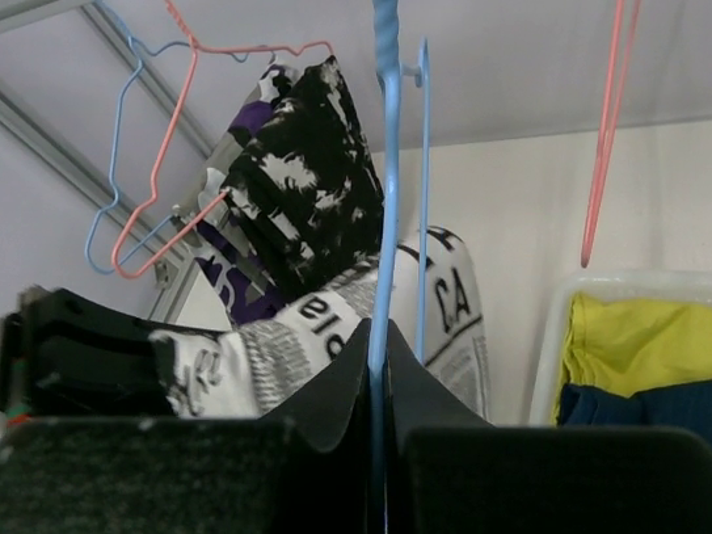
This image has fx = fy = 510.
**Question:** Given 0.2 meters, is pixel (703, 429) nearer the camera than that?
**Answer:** No

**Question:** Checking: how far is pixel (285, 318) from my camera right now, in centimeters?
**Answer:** Around 27.4 centimeters.

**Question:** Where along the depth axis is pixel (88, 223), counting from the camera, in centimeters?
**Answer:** It's 87.6 centimeters away.

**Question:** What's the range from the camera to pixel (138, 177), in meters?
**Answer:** The camera is 0.968 meters from pixel (138, 177).

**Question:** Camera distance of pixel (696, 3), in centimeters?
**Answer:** That's 61.2 centimeters.

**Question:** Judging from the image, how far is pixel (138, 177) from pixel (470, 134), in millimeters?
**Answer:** approx 610 millimeters

